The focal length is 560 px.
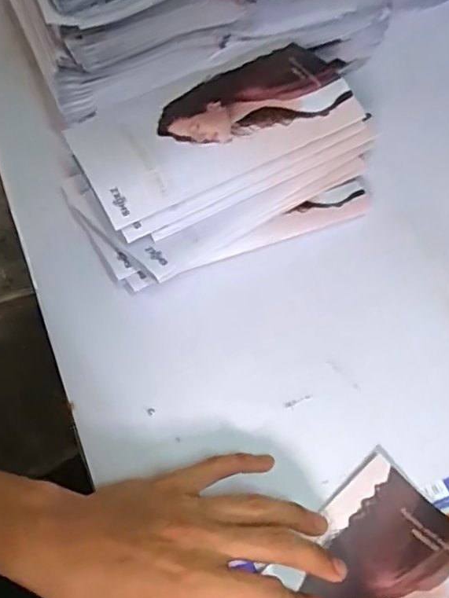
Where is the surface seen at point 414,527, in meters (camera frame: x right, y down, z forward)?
(0.111, 0.134, 0.313)

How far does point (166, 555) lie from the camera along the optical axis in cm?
26.6

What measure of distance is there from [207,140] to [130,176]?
0.053 meters

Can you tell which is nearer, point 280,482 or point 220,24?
point 280,482

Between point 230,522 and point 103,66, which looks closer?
point 230,522

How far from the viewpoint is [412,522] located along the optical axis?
31.5 centimetres

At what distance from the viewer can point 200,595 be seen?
0.258m

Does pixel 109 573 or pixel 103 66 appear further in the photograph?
pixel 103 66

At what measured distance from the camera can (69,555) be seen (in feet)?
0.881

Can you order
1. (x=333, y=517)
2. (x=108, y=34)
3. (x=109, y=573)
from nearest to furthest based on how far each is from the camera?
(x=109, y=573), (x=333, y=517), (x=108, y=34)

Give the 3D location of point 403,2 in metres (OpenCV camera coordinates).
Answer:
(0.149, -0.243, 0.508)

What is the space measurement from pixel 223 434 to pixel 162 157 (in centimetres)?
17.7

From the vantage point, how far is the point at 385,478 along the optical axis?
328 millimetres

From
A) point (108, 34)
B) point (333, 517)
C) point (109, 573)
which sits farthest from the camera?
point (108, 34)

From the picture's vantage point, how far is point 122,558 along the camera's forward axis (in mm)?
266

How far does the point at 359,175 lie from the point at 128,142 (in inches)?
6.54

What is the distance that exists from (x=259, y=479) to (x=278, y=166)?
19.8 centimetres

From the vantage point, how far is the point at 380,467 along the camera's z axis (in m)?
0.332

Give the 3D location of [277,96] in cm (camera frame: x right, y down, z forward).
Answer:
(3.3, -12.7, 37.9)

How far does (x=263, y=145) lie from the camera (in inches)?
14.41

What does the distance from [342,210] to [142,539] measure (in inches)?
10.50

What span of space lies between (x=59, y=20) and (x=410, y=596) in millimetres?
384

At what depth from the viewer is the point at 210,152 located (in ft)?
1.190
